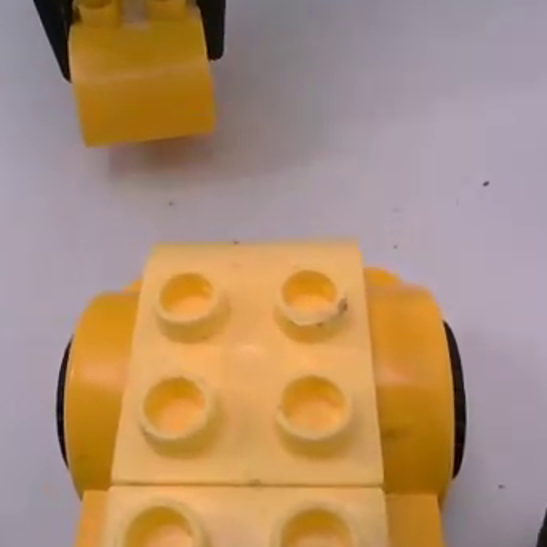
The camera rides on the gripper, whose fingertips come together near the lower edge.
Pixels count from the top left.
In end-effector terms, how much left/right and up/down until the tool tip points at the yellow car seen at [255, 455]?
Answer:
About 0.1 inches to the right and 1.0 inches up.
